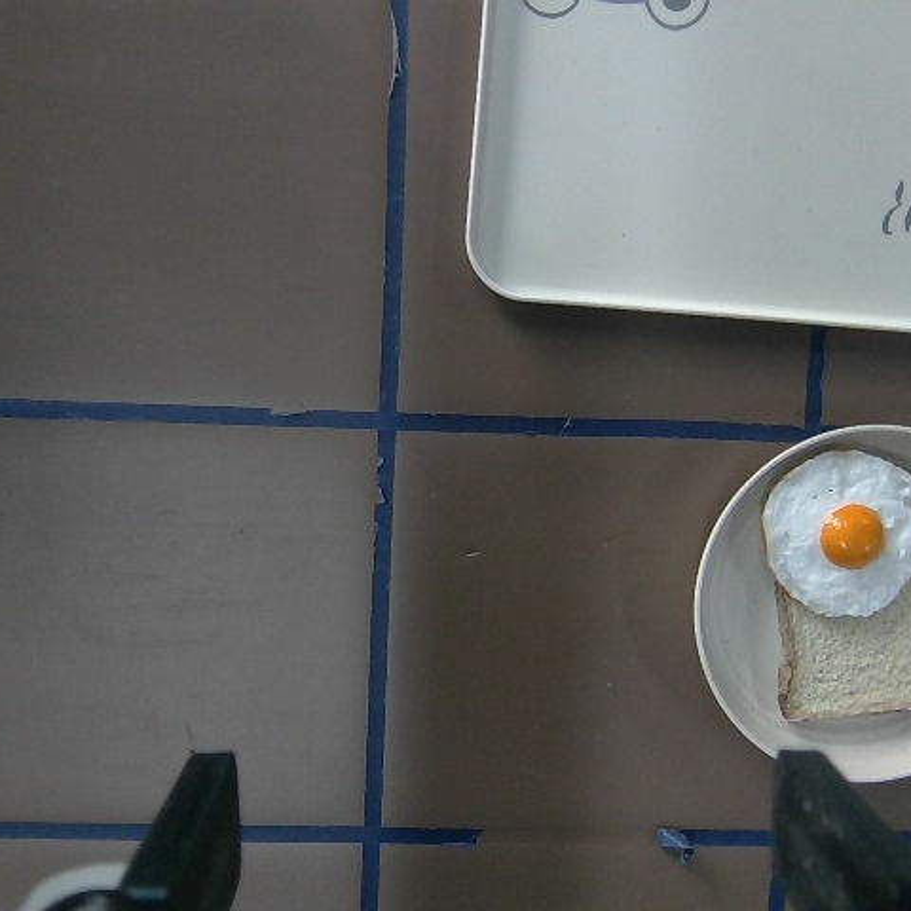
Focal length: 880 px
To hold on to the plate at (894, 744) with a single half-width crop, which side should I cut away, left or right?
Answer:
left
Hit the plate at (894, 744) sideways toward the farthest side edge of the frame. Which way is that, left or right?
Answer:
left
